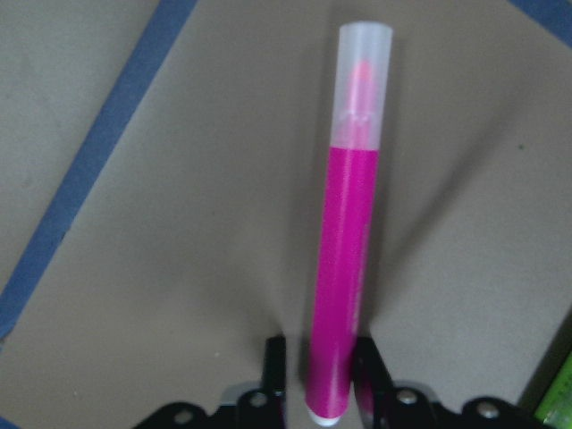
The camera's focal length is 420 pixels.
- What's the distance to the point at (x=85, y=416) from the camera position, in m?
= 0.169
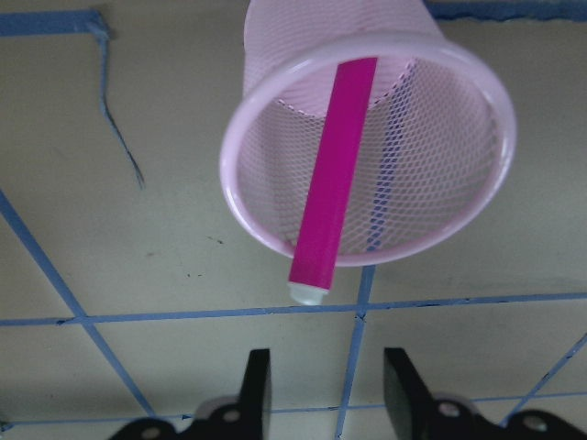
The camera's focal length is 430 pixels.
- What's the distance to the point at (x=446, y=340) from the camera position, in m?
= 0.426
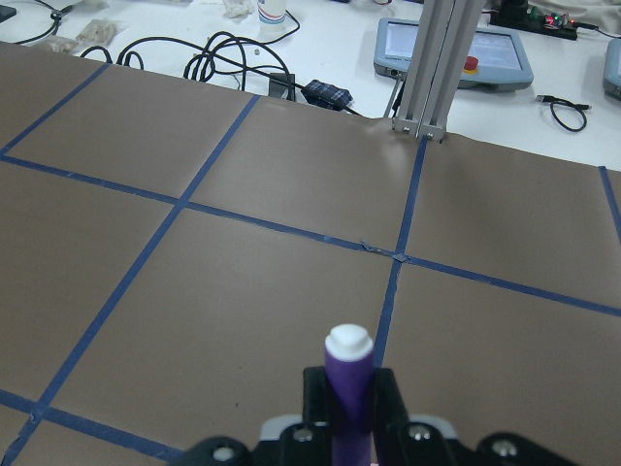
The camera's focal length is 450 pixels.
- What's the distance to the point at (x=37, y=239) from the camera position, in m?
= 0.455
